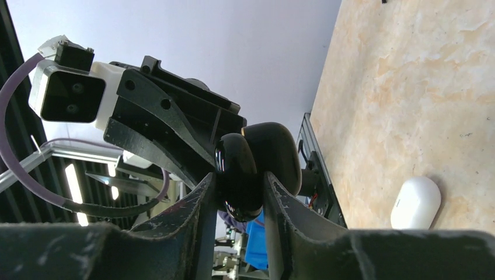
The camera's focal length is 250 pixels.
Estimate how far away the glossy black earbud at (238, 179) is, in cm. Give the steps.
Real span ≈ 5.0 cm
Endpoints: (236, 133), (241, 222)
Apparent span = √((241 - 236)² + (222 - 133)²) = 89 px
Distance = focal length × real span / apparent span = 250 × 5.0 / 89 = 14.0 cm
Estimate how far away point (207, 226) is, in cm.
10.4
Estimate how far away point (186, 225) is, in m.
0.07
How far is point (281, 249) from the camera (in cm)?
8.1
